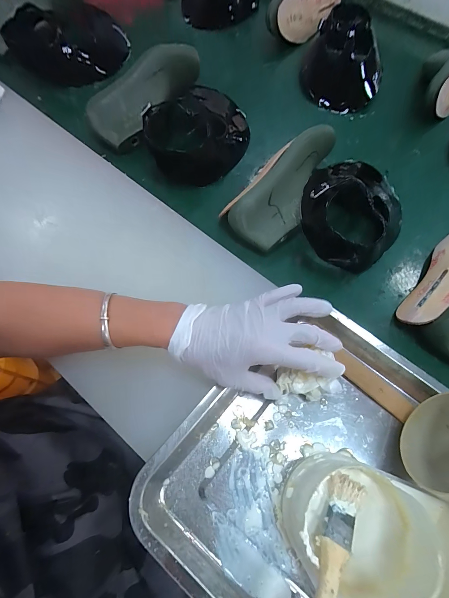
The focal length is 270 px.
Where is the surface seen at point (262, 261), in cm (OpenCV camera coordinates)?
(6.0, -5.2, 42.6)

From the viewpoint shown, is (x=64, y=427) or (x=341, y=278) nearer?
(x=64, y=427)

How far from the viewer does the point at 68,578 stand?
0.765 feet

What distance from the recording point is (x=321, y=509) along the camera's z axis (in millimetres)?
197

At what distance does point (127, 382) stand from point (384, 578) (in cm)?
27.6

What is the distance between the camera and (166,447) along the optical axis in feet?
0.785

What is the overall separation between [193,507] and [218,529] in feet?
0.097

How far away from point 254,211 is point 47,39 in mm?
612

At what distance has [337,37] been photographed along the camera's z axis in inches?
22.46

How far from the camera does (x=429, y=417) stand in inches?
9.86

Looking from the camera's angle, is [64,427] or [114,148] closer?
[64,427]

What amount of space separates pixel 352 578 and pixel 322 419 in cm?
12.5

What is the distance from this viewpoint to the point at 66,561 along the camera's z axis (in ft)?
0.785

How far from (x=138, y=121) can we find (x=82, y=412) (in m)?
0.480

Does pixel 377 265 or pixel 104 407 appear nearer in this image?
pixel 104 407

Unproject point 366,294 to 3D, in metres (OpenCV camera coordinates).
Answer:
(0.207, -0.001, 0.390)

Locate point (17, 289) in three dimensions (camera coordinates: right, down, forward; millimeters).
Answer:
(-189, -5, 261)

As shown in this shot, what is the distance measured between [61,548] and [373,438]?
1.075 ft

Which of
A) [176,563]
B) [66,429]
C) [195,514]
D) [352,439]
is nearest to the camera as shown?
[176,563]

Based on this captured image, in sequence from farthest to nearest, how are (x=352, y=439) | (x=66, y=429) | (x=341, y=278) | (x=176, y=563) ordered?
(x=341, y=278)
(x=66, y=429)
(x=352, y=439)
(x=176, y=563)

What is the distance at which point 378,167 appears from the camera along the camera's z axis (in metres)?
0.501

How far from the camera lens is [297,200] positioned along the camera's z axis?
422 mm

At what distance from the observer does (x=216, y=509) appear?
0.229m
